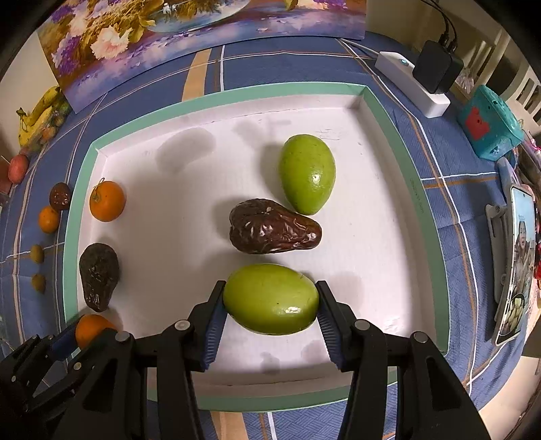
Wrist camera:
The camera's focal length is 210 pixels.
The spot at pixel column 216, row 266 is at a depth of 136 mm.
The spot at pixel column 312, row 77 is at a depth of 184 mm.
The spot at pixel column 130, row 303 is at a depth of 132 mm.
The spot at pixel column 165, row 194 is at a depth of 153 mm.
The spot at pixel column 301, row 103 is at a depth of 163 mm.
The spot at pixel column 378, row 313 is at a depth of 120 mm.
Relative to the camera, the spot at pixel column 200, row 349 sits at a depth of 66 mm.
